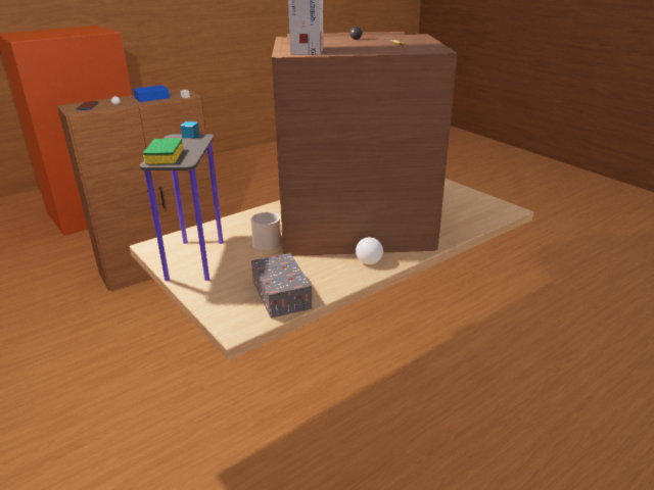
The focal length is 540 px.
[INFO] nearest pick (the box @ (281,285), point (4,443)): the box @ (281,285)
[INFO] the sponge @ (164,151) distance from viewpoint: 4 ft
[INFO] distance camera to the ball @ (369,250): 4 ft
